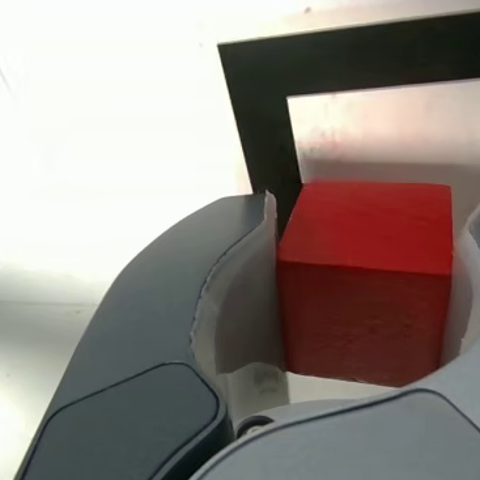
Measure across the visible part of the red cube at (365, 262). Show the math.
True size ≈ 5.3 cm
Edges: (362, 383), (367, 183)
Apparent size = √((367 − 362)² + (383 − 183)²) = 200 px
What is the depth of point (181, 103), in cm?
16.6
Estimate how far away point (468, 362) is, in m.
0.07
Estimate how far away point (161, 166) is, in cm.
18.3
